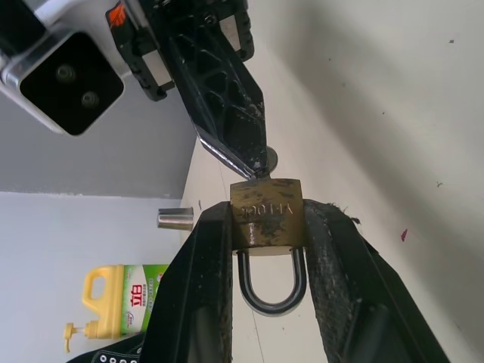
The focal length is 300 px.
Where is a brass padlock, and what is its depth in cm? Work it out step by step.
Pixel: (268, 206)
Edges: (267, 178), (272, 315)
Size in pixels = sqrt((272 - 267)**2 + (315 - 178)**2) = 137 px
Real size ~ 4.3 cm
Depth = focal length * real size / size in pixels = 300 * 4.3 / 137 = 9.4 cm
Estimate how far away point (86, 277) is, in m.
0.556
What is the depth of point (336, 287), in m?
0.066
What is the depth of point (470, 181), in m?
0.127
